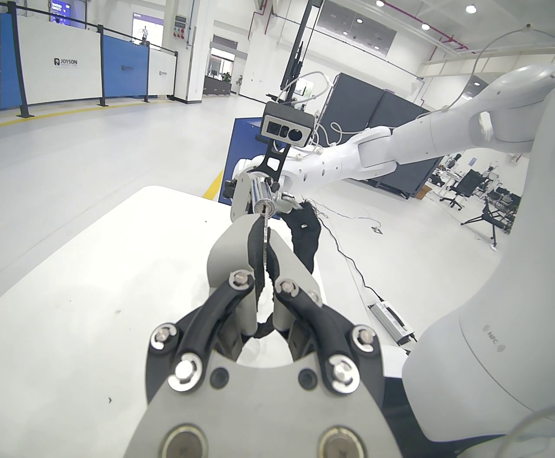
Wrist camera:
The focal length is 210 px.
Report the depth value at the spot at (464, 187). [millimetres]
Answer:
Looks like 4719mm.
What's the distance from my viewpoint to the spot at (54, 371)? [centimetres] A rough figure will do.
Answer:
Its depth is about 25cm.
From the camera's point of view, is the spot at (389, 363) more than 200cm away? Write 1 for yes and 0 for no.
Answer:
0
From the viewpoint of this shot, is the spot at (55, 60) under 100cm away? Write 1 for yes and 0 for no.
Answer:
0
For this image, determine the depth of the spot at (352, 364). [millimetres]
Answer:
That's 61mm.
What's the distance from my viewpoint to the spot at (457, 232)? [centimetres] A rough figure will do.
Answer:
354cm from the camera.
